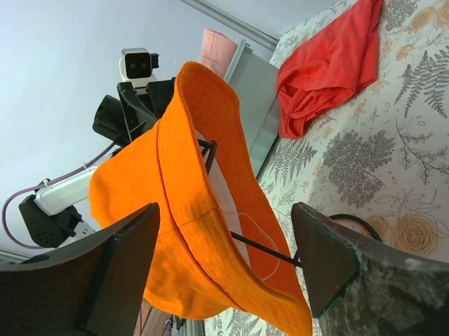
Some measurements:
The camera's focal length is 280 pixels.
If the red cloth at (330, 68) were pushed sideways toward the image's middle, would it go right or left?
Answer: left
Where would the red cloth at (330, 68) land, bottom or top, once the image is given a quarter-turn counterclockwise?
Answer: top
